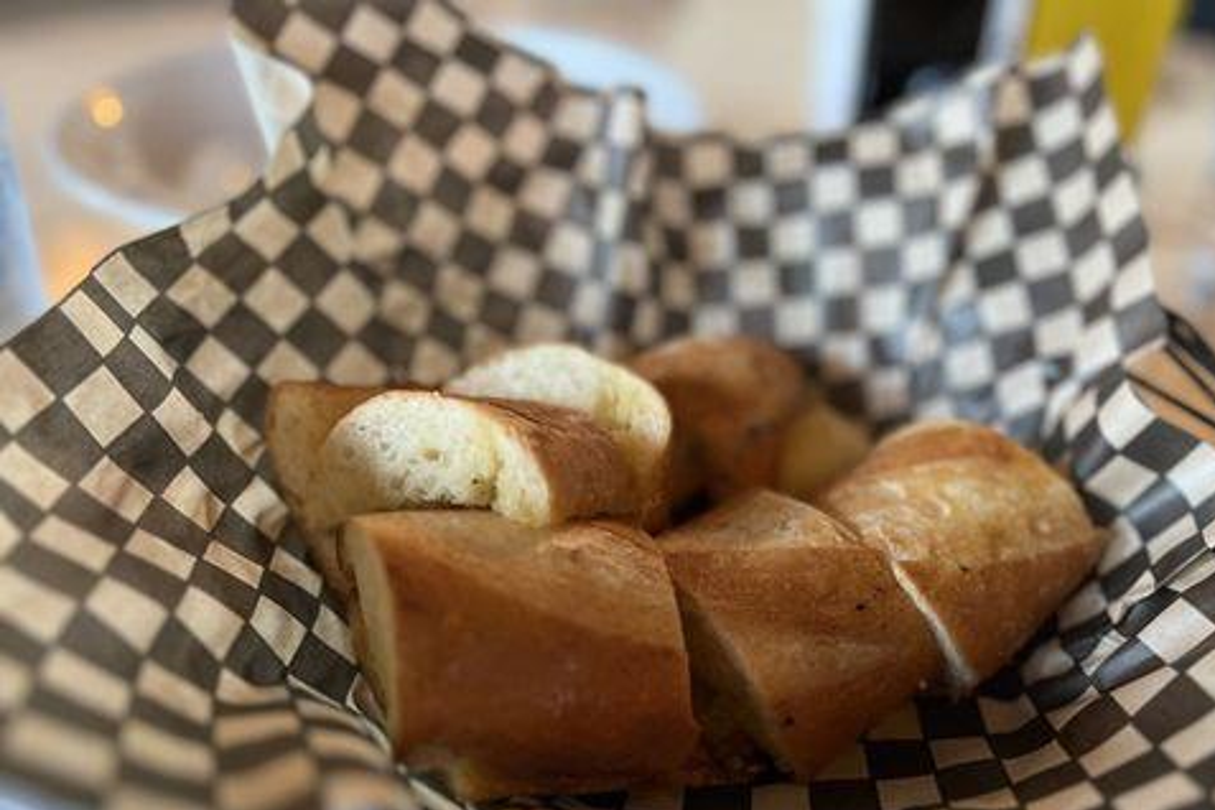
1. Planning a pinch grasp: is the sliced bread seen at (523,650) narrower than the 8 cm finger gap? Answer in JSON.
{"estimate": true}
2. For this image, determine the depth of the sliced bread seen at (523,650). Use centimetres. Answer in JSON.
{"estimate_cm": 34.5}
